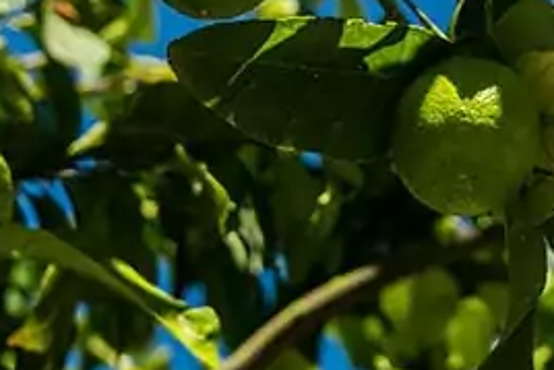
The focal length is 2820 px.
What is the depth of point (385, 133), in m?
0.933
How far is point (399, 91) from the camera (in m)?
0.932
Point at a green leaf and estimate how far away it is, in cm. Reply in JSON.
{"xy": [304, 79], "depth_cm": 92.1}
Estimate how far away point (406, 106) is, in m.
0.918
